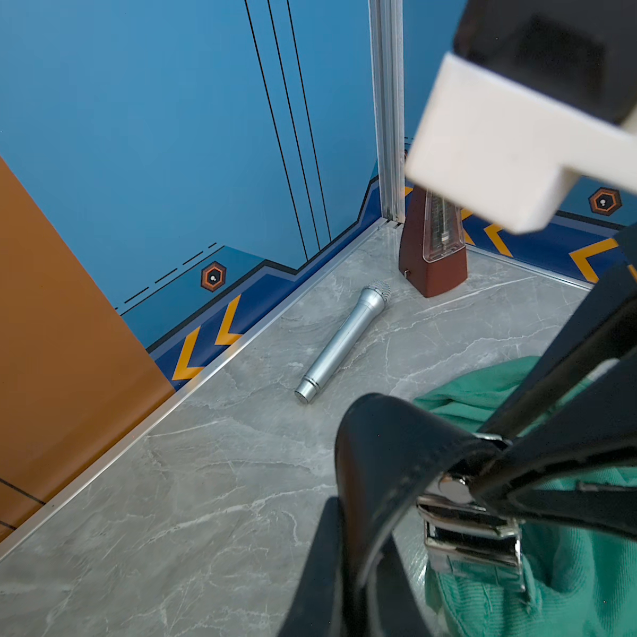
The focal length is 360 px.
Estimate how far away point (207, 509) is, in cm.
42.9
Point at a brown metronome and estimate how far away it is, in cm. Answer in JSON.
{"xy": [431, 257], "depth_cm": 60.0}
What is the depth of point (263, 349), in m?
0.595
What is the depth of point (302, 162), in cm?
62.6
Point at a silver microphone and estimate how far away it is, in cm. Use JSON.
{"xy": [374, 295], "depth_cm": 59.2}
